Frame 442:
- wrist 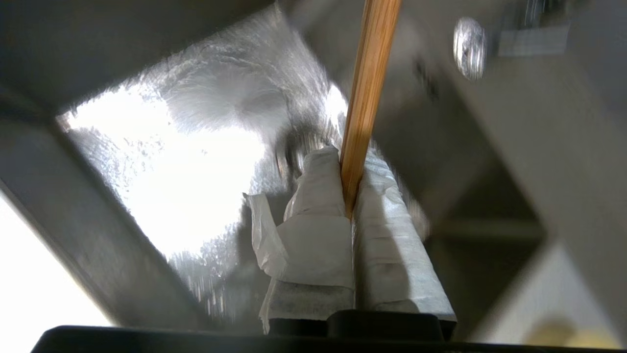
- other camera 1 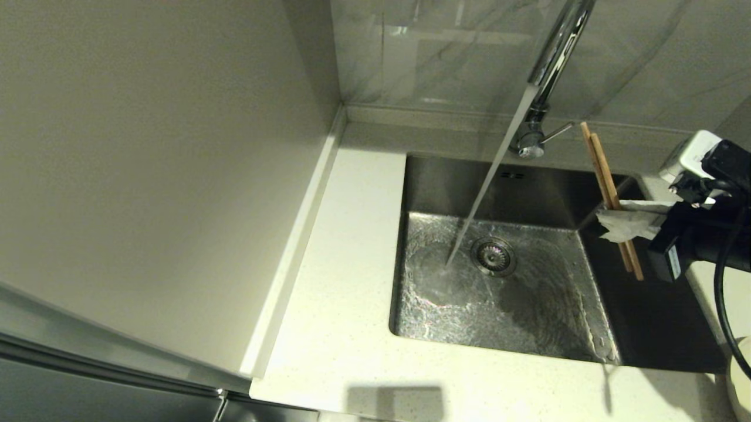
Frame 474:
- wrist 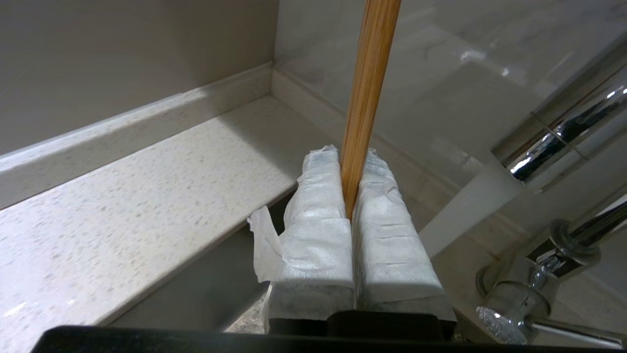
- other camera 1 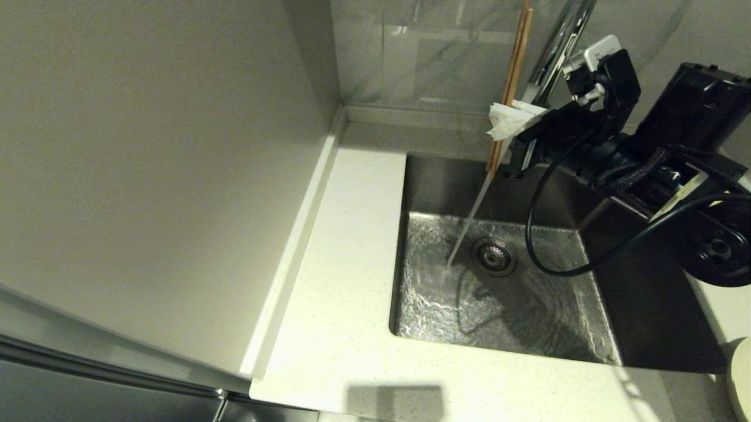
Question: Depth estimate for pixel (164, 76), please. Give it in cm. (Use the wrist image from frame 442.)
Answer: ~46.2 centimeters

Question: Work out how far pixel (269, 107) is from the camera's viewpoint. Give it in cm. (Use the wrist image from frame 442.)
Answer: ~51.4 centimeters

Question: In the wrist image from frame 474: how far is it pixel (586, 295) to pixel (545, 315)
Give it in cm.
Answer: ~11.9 centimeters

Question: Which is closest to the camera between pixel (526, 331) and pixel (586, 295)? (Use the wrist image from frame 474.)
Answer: Pixel (526, 331)

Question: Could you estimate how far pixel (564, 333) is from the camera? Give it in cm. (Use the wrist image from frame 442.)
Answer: ~34.7 centimeters

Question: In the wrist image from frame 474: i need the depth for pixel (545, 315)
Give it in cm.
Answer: ~27.0 centimeters

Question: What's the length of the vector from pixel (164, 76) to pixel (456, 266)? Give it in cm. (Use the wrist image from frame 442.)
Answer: ~50.2 centimeters

